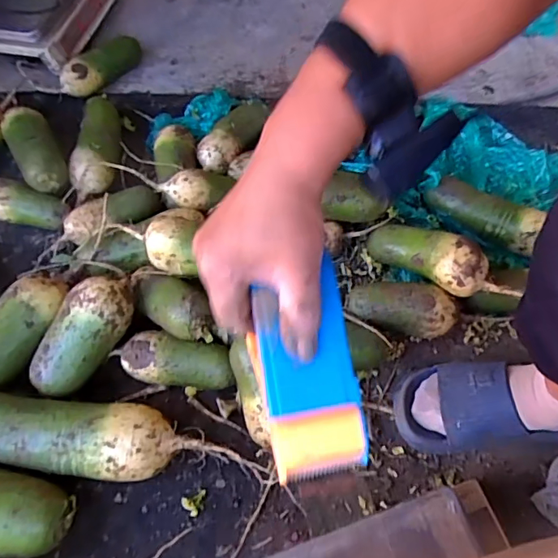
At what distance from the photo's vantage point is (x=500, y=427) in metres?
0.546

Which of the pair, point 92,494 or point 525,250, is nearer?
point 92,494

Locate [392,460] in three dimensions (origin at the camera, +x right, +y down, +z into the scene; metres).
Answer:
(0.135, 0.216, 0.576)

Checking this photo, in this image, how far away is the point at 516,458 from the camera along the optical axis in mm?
583

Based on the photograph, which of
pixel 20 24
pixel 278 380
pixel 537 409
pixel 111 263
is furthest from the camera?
pixel 20 24

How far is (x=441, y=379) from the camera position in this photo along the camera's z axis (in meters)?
0.596

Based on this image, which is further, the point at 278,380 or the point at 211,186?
the point at 211,186

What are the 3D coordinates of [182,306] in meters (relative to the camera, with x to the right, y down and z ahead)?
(-0.109, 0.032, 0.549)

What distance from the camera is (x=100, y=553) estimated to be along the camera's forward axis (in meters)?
0.508

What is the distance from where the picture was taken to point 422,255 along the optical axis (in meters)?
0.634

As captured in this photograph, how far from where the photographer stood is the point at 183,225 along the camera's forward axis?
574 millimetres

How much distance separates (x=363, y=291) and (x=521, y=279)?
19.7cm

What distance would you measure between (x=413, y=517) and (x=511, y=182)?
0.571m

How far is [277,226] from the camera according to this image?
0.292 meters

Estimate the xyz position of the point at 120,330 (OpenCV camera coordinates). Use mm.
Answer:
(-187, 61, 568)

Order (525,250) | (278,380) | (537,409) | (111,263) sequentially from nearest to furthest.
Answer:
(278,380) < (537,409) < (111,263) < (525,250)

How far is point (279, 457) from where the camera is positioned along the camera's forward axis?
0.999 feet

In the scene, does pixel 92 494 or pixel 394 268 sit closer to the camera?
pixel 92 494

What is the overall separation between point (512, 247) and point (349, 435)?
0.511 meters

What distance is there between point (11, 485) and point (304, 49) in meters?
0.870

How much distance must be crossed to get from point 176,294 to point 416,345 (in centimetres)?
32.7

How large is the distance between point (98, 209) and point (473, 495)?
1.916 feet

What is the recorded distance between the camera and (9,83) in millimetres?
836
